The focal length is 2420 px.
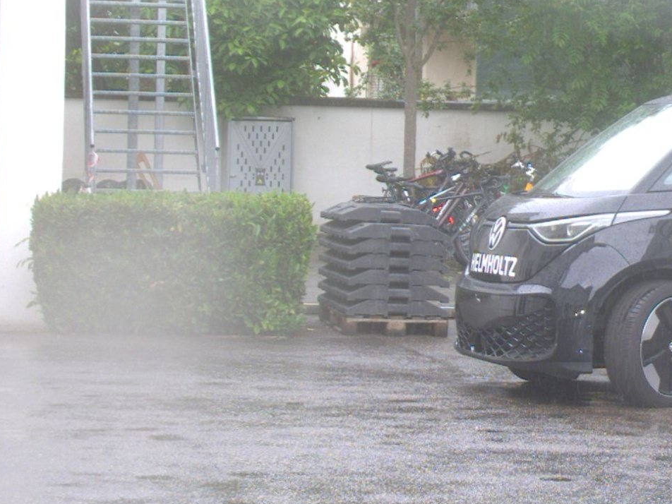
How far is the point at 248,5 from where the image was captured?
29.7 metres

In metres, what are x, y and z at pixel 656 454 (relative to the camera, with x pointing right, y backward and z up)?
(1.49, -11.22, -0.94)

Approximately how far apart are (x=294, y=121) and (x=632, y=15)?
507 centimetres

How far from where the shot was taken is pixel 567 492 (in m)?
10.0

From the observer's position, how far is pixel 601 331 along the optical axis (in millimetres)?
13753

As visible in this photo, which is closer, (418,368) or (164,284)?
(418,368)

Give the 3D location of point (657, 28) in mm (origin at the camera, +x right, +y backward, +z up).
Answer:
(3598, -26901, 2483)

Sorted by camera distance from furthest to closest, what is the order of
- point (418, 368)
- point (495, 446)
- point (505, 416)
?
point (418, 368) → point (505, 416) → point (495, 446)

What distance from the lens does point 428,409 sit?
1275cm

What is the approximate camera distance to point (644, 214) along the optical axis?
13.7 meters

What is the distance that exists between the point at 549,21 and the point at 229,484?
1854 centimetres

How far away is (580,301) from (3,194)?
24.6 feet

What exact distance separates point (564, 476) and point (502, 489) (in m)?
0.42

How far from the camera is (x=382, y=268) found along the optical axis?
18.1 meters

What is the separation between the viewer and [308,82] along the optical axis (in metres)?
30.2

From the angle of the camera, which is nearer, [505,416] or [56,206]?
[505,416]

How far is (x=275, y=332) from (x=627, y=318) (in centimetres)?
415

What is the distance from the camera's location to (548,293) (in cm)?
1380

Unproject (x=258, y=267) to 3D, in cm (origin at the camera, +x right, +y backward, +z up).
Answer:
(-56, -1755, -11)

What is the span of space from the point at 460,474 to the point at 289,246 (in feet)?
24.0

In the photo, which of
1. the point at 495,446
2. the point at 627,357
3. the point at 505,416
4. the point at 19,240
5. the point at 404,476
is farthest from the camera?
the point at 19,240

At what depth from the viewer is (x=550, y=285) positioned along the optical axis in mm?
13808

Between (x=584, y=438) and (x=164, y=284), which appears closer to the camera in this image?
(x=584, y=438)
